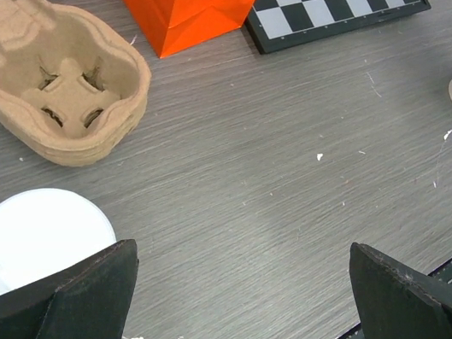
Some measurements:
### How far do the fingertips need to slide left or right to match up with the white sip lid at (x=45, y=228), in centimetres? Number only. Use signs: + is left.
14.0

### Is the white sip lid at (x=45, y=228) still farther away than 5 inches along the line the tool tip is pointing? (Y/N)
N

